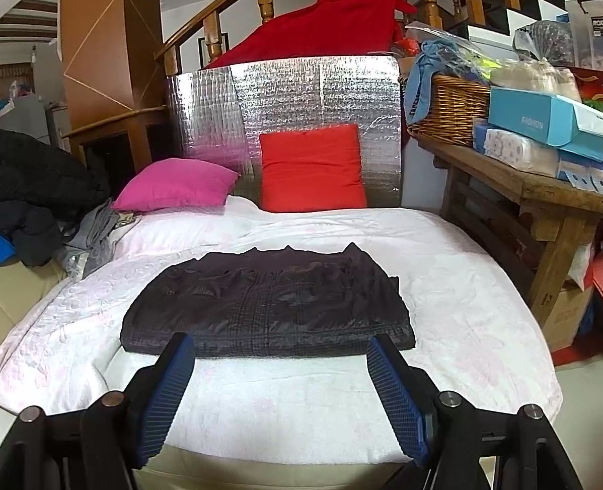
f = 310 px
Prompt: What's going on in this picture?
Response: A robot gripper faces a dark piece of clothing laid out on a white cover, in a cluttered room with cushions, a wooden table and a stair railing.

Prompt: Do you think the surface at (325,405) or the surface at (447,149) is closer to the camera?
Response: surface at (325,405)

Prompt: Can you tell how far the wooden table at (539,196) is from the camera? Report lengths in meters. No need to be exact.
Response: 0.50

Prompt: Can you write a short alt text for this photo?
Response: A dark garment lies on a white-covered bed or sofa, with a pink cushion and a red cushion behind it and two gripper fingers in the foreground.

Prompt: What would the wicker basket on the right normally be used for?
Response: It is normally used for storing or carrying things.

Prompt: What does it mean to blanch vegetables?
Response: Boil them briefly, then cool them in ice water

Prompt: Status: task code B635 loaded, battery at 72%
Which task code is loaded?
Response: B635

